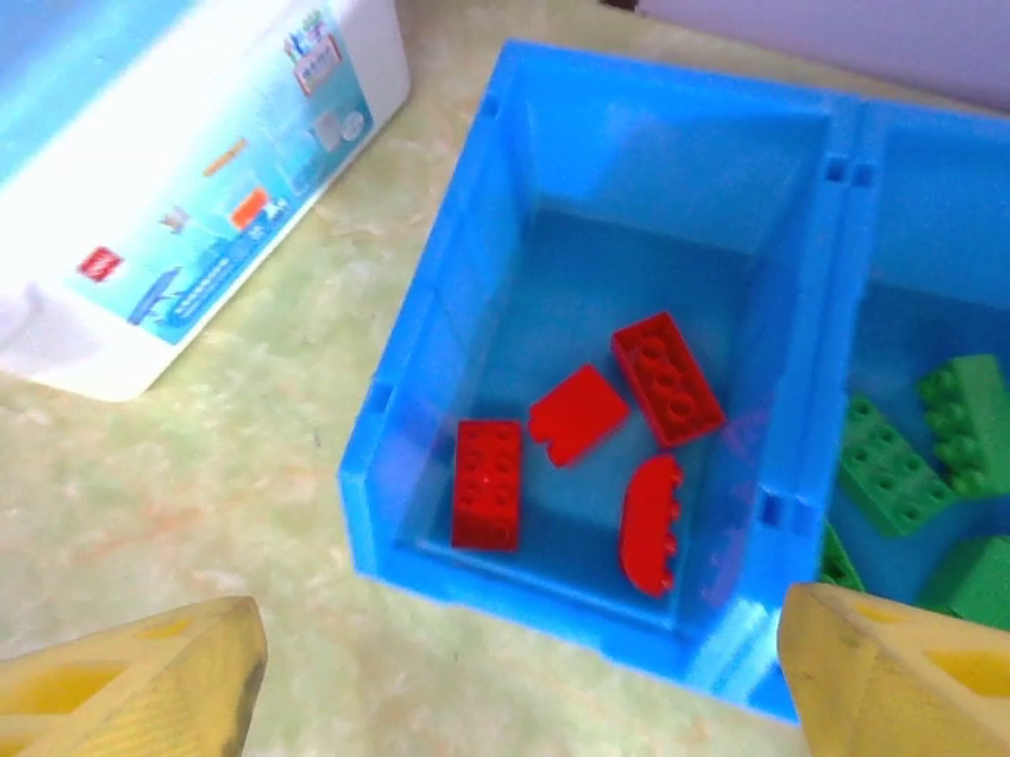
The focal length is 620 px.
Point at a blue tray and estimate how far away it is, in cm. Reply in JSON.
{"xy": [622, 190], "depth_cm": 33.9}
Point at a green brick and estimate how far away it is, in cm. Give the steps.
Pixel: (900, 492)
Edges: (851, 497), (908, 445)
Span in pixels = √((908 − 851)² + (497 − 445)²) = 77 px
Actual span ≈ 3.5 cm
Distance from the camera = focal length × actual span ÷ span in pixels = 620 × 3.5 ÷ 77 = 28.2 cm
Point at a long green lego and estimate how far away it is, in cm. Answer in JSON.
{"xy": [837, 566], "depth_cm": 27.6}
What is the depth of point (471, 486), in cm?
30.2
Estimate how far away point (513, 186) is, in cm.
31.6
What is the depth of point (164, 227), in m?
0.295
